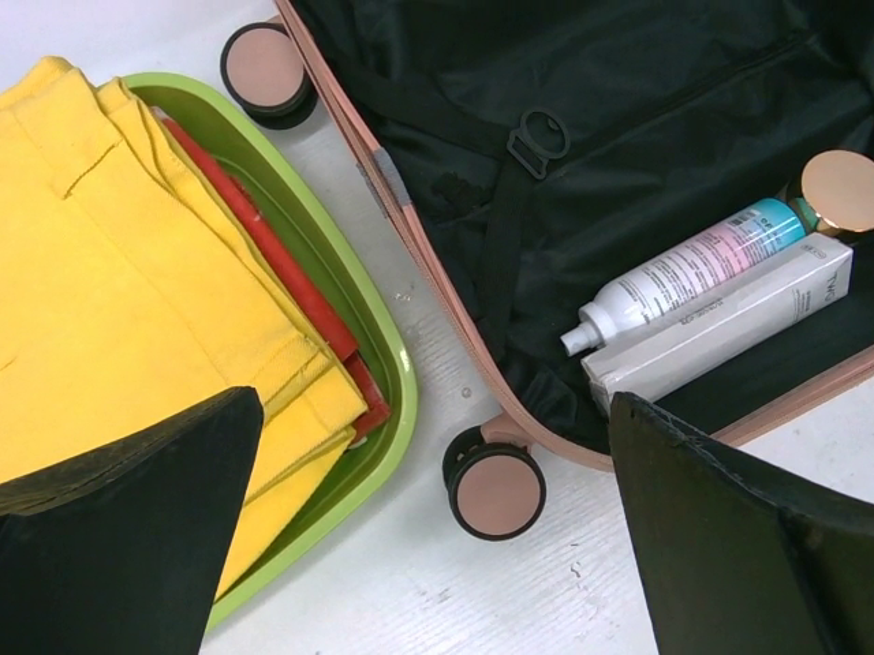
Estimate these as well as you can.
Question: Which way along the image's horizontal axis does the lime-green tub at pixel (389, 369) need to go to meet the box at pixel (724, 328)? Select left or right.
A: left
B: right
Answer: B

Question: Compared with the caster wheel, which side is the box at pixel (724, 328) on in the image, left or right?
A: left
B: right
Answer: B

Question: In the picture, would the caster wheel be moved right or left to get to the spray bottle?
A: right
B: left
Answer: A

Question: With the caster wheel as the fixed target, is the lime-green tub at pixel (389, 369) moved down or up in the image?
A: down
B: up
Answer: A

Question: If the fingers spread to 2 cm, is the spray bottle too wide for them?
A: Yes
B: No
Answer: A

